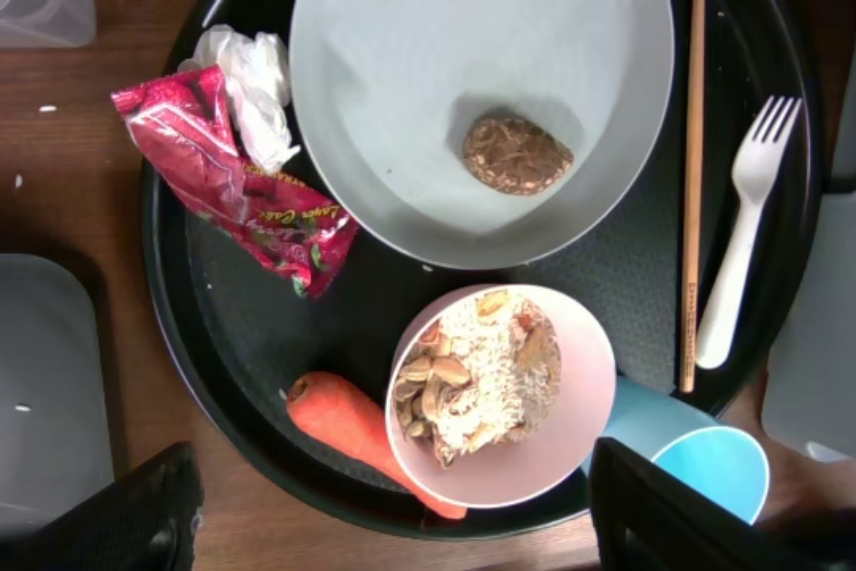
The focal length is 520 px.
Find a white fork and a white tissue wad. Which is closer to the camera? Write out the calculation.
White fork: at (763, 149), depth ≈ 28.8 cm
White tissue wad: at (251, 61), depth ≈ 20.9 cm
Comparison: 20.9 < 28.8
Answer: white tissue wad
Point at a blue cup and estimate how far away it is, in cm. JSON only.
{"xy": [712, 457], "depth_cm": 27.3}
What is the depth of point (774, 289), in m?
0.311
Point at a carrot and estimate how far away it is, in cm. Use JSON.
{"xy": [332, 411], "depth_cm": 25.1}
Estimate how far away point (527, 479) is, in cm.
27.5
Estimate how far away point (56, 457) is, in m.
0.265
